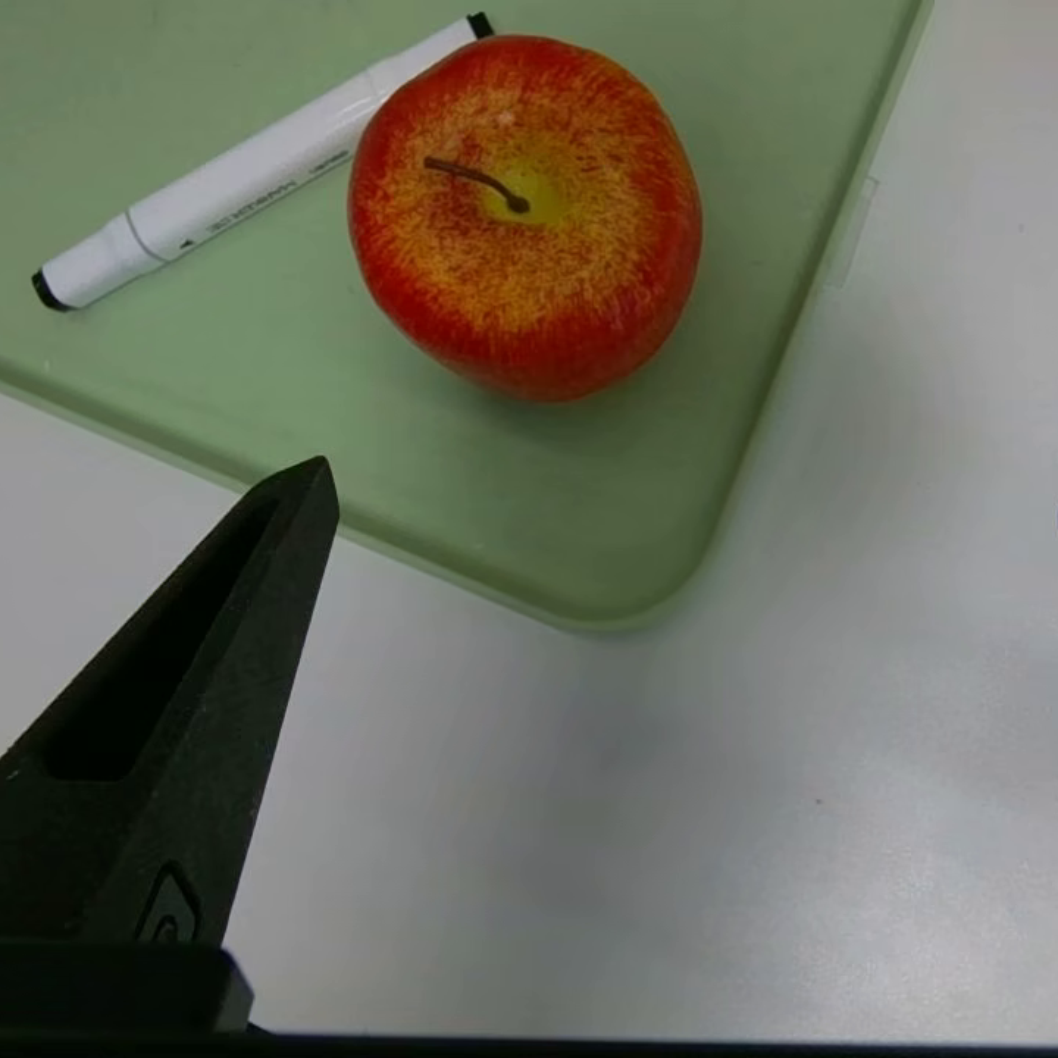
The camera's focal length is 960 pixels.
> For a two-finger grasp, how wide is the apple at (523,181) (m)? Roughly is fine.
0.07 m
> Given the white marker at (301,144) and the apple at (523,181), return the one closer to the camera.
the apple
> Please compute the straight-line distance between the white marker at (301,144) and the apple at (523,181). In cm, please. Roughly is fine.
10 cm
